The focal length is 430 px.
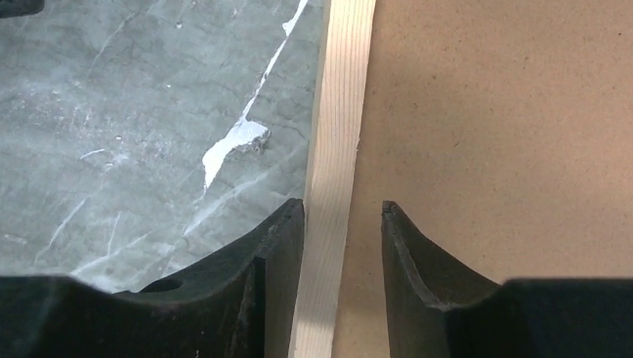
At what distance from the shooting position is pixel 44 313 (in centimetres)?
3.5

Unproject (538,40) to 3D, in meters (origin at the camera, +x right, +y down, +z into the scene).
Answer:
(0.084, -0.052, 0.150)

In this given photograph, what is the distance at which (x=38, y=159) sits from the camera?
0.158m

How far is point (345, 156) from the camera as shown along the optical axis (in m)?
0.153

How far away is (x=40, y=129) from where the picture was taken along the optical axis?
0.155 meters

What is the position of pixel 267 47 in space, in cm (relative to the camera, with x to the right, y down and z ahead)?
(-1.7, -4.8, 15.3)

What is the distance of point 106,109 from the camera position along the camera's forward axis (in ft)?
0.507

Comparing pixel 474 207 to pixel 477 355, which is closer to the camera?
pixel 477 355

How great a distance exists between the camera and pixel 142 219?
16.8 cm

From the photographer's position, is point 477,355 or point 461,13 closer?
point 477,355

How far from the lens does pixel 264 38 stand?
0.497 feet

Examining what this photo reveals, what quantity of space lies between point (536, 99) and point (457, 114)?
33mm

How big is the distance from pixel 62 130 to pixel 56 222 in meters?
0.035

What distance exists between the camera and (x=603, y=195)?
0.173 meters

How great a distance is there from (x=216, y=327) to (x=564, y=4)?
162 millimetres

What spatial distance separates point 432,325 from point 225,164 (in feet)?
0.427

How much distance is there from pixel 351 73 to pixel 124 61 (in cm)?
7.8

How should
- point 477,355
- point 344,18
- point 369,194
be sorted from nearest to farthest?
point 477,355 → point 344,18 → point 369,194

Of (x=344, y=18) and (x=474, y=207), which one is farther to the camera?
(x=474, y=207)

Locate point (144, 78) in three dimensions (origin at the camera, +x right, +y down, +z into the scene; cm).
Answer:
(-6.0, -3.5, 15.2)

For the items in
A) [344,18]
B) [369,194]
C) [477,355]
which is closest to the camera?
[477,355]

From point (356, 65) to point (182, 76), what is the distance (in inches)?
2.43

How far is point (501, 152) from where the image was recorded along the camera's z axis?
0.530 ft
